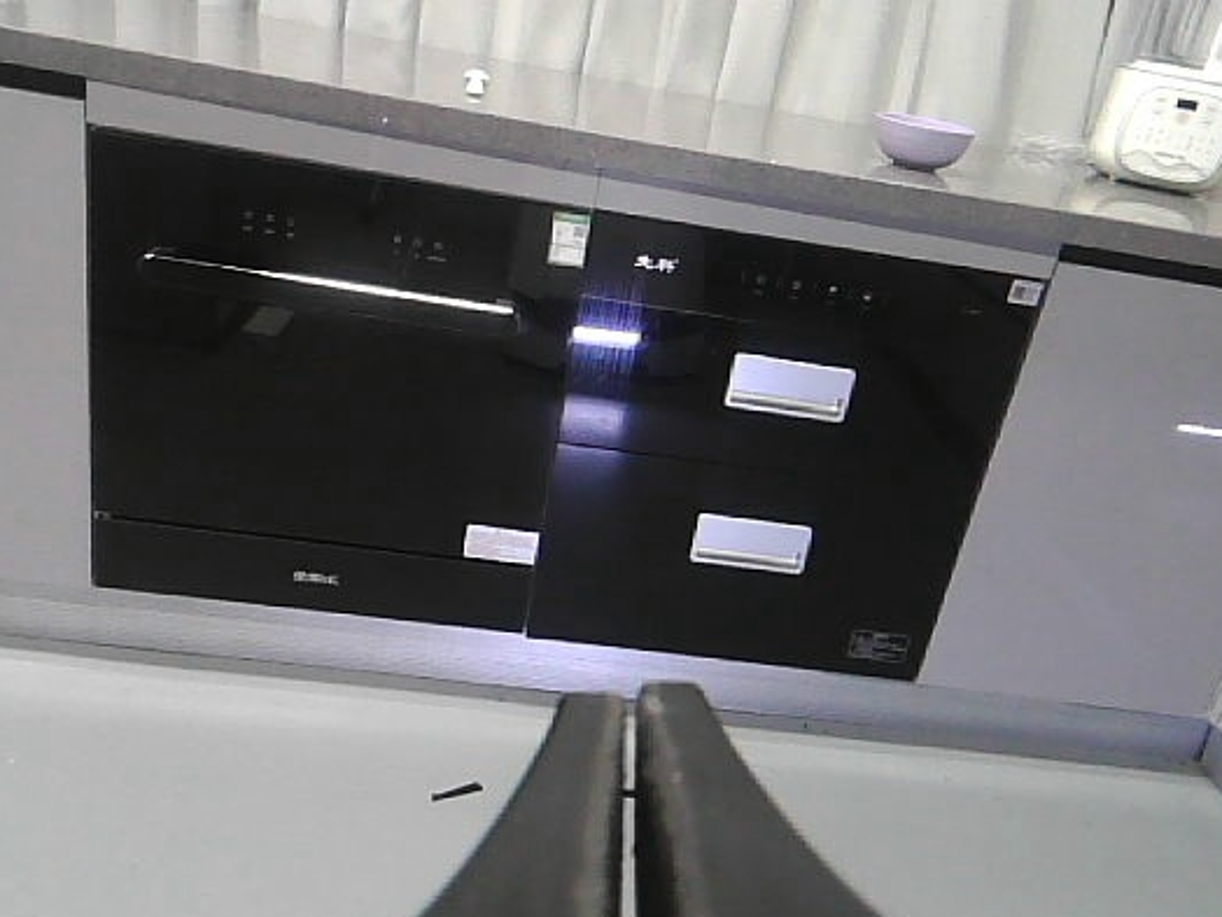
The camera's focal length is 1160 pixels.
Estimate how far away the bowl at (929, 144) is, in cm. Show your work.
Physical size ~ 11.2 cm
Endpoints: (877, 135), (964, 150)
Size in pixels = sqrt((964 - 877)**2 + (150 - 135)**2) = 88 px
Distance = focal length * physical size / size in pixels = 1160 * 11.2 / 88 = 147.6 cm
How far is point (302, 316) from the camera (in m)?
1.420
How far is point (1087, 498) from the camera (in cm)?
159.6
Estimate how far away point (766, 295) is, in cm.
145.0
